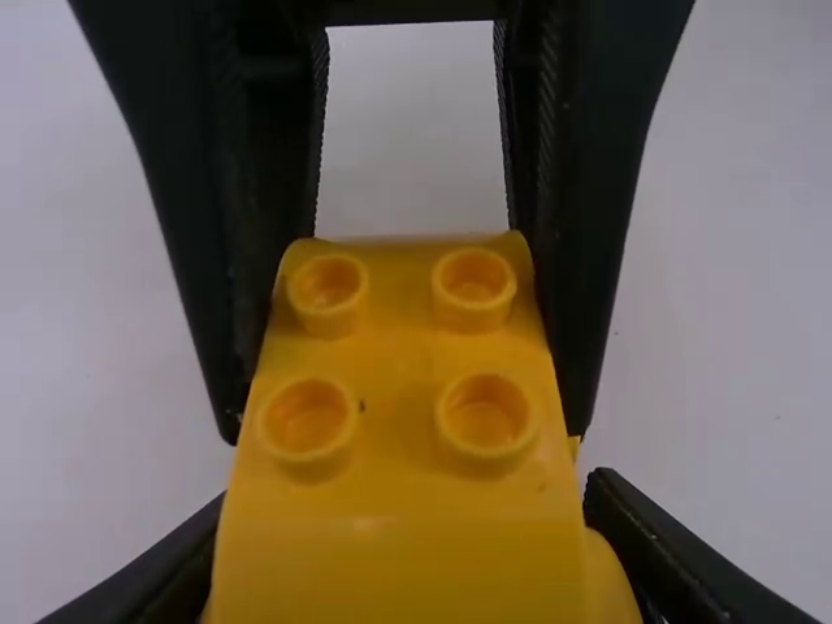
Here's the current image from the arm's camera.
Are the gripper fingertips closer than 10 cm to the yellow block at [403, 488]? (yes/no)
yes

